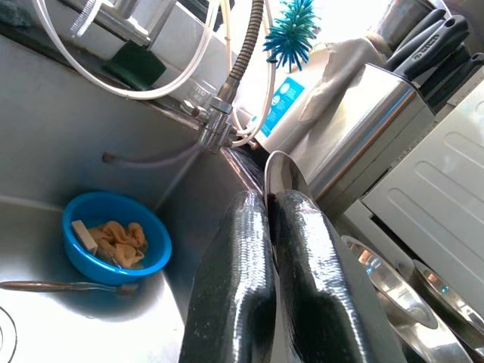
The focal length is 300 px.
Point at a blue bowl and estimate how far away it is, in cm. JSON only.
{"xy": [96, 208], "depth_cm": 47.6}
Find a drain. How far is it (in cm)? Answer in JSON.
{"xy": [7, 327], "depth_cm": 31.9}
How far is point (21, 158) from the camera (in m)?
0.401
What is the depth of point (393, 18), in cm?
48.3
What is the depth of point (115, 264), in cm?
44.3
